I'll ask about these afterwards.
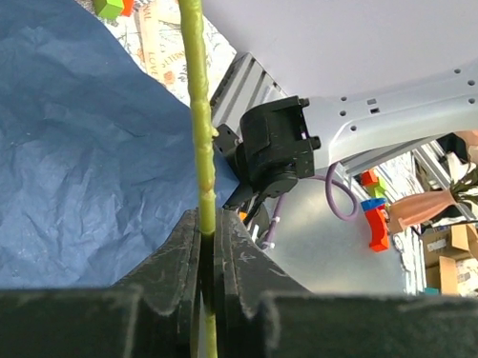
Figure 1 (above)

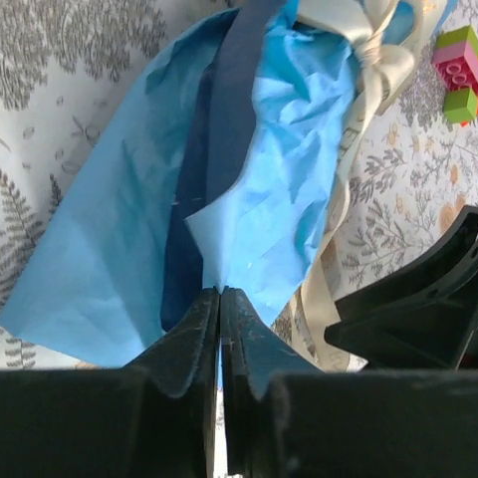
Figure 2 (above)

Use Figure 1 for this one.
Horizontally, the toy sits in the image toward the left.
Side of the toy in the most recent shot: right.
